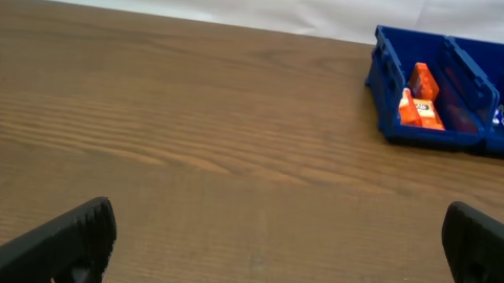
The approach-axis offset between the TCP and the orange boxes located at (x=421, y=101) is 0.315 m.
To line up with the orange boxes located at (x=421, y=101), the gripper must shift right.
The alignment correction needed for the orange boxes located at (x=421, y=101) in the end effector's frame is 0.166 m to the right and 0.120 m down.
